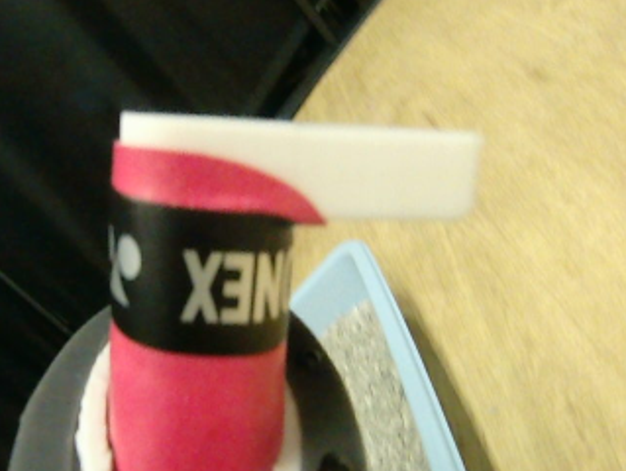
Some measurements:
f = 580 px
Operator: Which of the point at (6, 46) and the point at (36, 287) is at the greater distance from the camera?
Robot: the point at (36, 287)
Operator: Give the depth of the point at (332, 6) relative to the camera.
Robot: 59.5 centimetres
Operator: Camera-to-point at (87, 73) range?
Robot: 54.0 centimetres
Operator: what is distance between the point at (87, 73) and the point at (36, 287)
Robot: 24.3 centimetres
